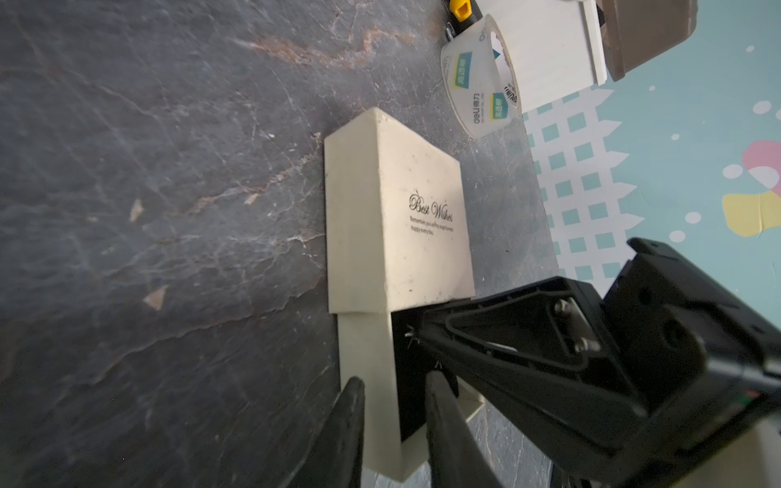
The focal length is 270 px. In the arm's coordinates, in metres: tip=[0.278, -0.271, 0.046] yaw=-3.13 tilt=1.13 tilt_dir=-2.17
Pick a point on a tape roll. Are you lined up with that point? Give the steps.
Tape roll: pixel (477, 79)
Spot straight below the gripper: (381, 389)
Error right in the image: about 0.122 m
Error up in the image: about 0.240 m
Image right, in the arm's axes = (cos(yaw), sin(yaw)) = (cos(-3.13), sin(-3.13)) = (-1.000, -0.012)
Image up, in the arm's axes = (-sin(yaw), cos(yaw)) = (0.012, -1.000)
Move = error right * image right + error up * image up = 0.122 * (-1.000, -0.012) + 0.240 * (0.012, -1.000) = (-0.119, -0.241) m
New position = tip + move = (0.278, -0.271) + (-0.119, -0.241) = (0.159, -0.512) m
Distance to move = sqrt((-0.119)^2 + (-0.241)^2) = 0.269 m
Lined up (within 0.02 m)? 0.269 >= 0.02, so no
